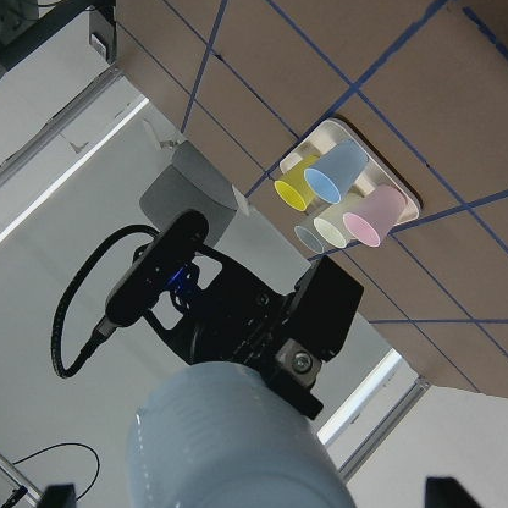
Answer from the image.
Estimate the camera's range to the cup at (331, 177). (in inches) 35.0 inches
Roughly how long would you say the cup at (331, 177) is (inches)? 3.9 inches
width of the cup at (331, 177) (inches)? 2.5 inches
